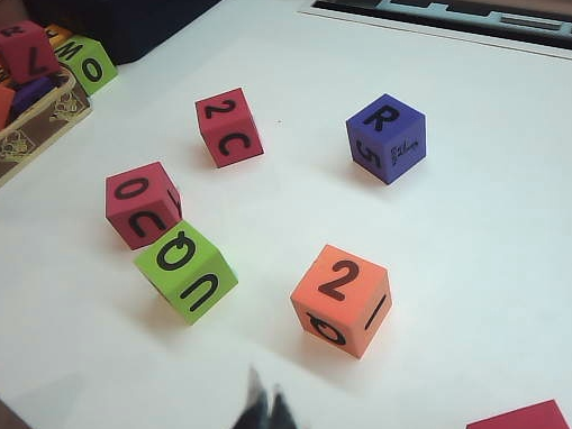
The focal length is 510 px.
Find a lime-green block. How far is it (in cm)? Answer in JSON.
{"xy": [181, 264], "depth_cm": 39.2}
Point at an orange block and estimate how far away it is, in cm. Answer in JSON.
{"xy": [341, 299], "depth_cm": 34.7}
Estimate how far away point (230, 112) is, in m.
0.500
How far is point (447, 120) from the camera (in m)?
0.510
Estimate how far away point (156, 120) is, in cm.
60.0
